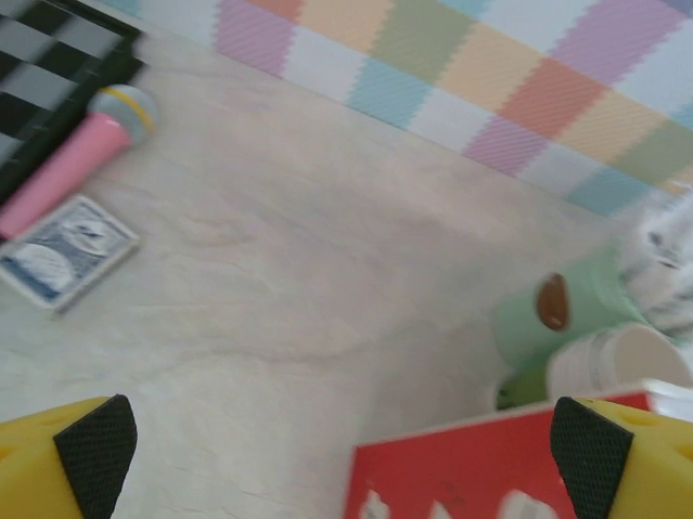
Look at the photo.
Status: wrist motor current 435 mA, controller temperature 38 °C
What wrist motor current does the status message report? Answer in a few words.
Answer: 435 mA
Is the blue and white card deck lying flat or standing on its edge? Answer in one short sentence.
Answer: The card deck is lying flat.
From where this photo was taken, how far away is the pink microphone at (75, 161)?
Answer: 35.8 cm
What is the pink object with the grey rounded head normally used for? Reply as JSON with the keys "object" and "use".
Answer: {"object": "microphone", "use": "picking up a voice for singing or speaking"}
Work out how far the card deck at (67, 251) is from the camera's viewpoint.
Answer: 33.6 cm
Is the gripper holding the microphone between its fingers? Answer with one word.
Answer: No
